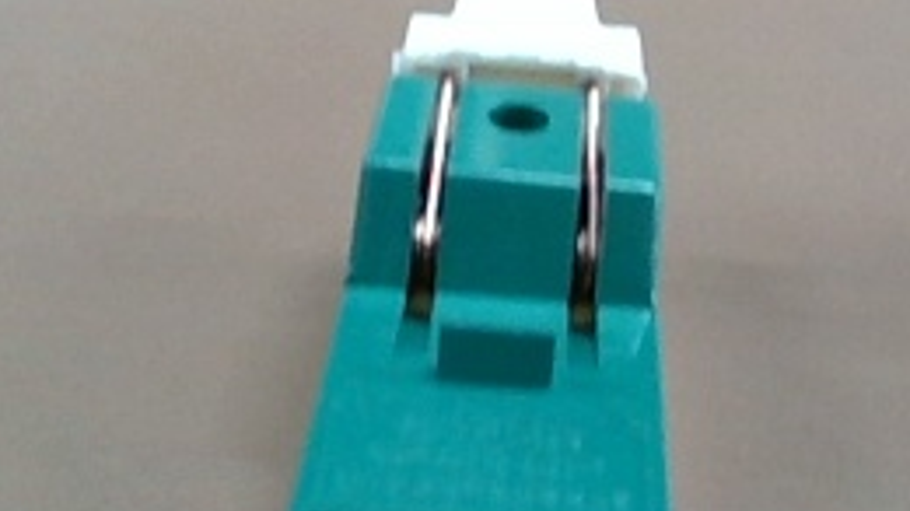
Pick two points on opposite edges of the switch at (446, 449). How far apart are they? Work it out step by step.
True size ≈ 4.1 cm
Endpoints: (308, 437), (670, 469)
Size in the image = sqrt((670 - 308)^2 + (469 - 437)^2) = 363 px
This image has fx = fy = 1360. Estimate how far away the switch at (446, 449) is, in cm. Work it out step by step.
Distance = focal length * true size / size in the image = 1360 * 4.1 / 363 = 15.4 cm
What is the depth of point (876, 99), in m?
0.312
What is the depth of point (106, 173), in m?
0.251
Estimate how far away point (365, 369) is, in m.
0.164
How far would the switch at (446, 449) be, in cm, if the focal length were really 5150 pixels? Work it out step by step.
Distance = focal length * true size / size in the image = 5150 * 4.1 / 363 = 58.2 cm
